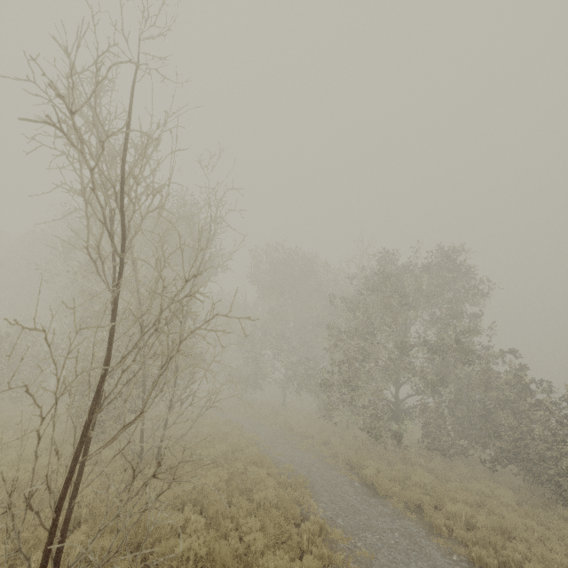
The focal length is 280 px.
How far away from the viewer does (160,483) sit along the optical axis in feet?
27.6

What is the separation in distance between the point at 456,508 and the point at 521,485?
24.5 feet

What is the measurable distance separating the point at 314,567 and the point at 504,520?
6776mm

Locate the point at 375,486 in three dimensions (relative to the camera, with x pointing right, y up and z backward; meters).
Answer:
(3.52, -7.78, -10.90)

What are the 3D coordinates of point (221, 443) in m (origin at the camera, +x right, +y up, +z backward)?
(-2.80, -7.13, -12.72)

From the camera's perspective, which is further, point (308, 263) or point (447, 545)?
point (308, 263)

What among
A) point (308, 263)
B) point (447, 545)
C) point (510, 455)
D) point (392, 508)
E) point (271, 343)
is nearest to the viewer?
point (447, 545)

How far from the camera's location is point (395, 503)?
10.0m

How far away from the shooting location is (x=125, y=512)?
6891mm

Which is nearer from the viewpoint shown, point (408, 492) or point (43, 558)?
point (43, 558)

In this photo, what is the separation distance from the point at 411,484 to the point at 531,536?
459 cm

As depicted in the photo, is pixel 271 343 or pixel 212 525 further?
pixel 271 343

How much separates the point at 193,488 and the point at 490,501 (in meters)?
10.4

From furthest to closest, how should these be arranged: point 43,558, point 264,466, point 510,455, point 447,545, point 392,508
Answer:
point 510,455
point 264,466
point 392,508
point 447,545
point 43,558

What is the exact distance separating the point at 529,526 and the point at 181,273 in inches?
742

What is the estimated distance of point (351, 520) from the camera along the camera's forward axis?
8.58m

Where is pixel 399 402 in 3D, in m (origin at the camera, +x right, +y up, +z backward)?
(7.03, -7.19, -17.23)

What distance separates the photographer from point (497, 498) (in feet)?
36.0

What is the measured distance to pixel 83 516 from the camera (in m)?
6.55

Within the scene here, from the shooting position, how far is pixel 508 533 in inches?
341

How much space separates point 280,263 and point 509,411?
64.1 feet

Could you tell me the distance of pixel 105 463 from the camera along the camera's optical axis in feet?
31.4

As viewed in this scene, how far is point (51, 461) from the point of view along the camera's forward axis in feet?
30.2
